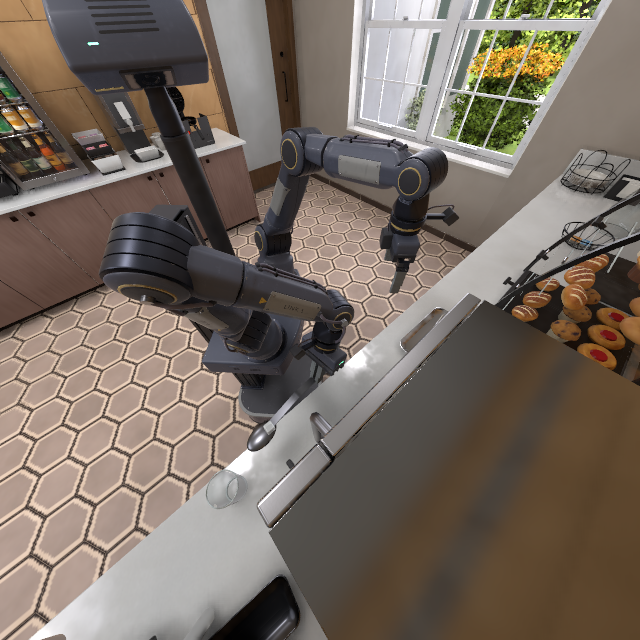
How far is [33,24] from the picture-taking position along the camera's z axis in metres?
1.53

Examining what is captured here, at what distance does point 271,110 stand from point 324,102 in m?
0.69

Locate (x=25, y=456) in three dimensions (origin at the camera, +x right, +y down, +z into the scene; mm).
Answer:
(-1779, 825, 1389)

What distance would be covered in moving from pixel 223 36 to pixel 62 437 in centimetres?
368.0

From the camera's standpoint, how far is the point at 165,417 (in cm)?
150.5

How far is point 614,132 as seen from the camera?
1412 millimetres

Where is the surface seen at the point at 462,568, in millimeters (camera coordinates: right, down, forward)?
(158, 275, 255)

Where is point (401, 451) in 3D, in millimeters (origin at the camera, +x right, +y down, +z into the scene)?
(115, 185, 323)

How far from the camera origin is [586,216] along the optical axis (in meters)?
1.31

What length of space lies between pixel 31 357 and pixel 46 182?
1.32 meters

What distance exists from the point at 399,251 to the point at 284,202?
0.38m

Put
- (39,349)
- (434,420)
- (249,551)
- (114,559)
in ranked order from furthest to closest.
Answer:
(39,349)
(114,559)
(249,551)
(434,420)

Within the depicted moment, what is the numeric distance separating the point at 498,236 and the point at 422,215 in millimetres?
1103

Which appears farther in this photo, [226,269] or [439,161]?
[439,161]

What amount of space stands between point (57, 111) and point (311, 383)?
9.632ft

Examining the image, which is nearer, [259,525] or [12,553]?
[259,525]

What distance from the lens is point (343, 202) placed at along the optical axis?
3.12m

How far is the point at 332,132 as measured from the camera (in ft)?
9.54

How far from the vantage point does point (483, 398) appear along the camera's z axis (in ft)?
1.19

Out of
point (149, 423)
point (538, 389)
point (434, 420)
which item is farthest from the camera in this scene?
point (149, 423)

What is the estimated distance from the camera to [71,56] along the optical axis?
295 mm

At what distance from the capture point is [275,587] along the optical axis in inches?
19.30

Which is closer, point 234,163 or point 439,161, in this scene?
point 439,161
